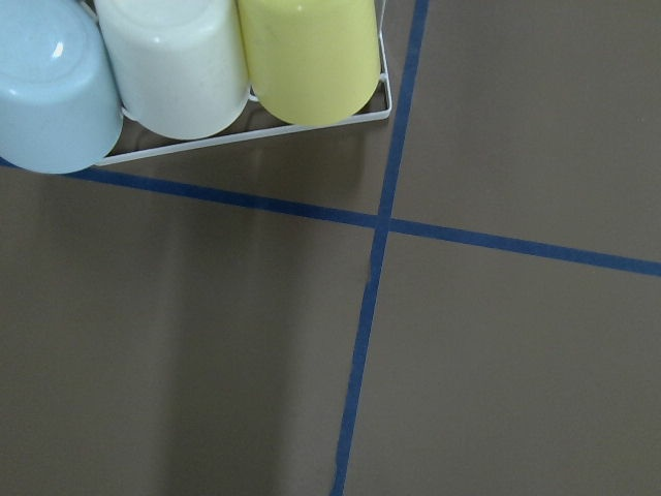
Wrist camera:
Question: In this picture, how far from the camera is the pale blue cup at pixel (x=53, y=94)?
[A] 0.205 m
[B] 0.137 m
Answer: [A]

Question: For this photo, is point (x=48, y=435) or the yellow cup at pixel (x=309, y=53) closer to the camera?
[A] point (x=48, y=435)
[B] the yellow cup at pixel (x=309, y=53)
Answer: [B]

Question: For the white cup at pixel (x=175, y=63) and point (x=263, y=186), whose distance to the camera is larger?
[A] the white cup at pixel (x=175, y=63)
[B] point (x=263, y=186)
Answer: [B]

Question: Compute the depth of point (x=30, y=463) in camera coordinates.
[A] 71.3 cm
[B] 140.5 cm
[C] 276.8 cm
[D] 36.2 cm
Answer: [D]

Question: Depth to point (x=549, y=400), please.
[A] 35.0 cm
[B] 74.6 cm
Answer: [A]

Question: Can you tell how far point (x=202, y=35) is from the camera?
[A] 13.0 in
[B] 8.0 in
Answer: [B]

